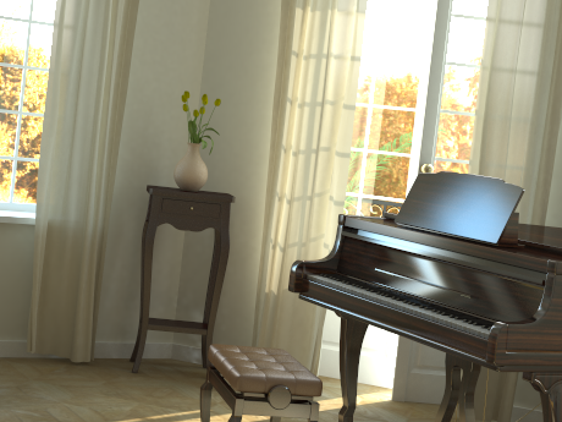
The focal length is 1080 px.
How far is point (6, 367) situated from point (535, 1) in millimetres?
3697

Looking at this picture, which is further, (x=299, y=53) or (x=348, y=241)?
(x=299, y=53)

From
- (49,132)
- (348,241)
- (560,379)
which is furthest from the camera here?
(49,132)

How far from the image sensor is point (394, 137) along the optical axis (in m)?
6.99

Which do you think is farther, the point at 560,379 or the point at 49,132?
the point at 49,132

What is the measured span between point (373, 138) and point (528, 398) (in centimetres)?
182

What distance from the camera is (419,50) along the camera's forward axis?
22.7 ft

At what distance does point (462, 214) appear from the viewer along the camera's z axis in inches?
193

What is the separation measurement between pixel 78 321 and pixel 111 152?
104cm

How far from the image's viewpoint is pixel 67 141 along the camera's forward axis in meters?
6.40

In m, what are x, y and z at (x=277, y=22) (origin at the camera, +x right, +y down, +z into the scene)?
(-0.02, -1.19, 6.82)

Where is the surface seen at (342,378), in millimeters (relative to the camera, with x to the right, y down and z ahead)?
(307, 848, 5627)

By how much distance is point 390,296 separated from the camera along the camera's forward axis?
16.4ft

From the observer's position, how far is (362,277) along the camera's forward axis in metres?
5.34

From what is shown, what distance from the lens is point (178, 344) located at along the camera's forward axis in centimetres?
706

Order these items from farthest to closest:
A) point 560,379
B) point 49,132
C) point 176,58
point 176,58, point 49,132, point 560,379

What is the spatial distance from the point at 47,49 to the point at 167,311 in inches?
73.0

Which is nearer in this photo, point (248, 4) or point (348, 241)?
point (348, 241)

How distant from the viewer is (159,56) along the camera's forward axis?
6.79 metres

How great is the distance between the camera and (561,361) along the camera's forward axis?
4.34 meters

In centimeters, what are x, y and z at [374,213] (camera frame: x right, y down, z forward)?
(59, 1, 704)

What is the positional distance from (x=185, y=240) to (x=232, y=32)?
4.51 feet

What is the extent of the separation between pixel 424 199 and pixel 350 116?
1495 mm
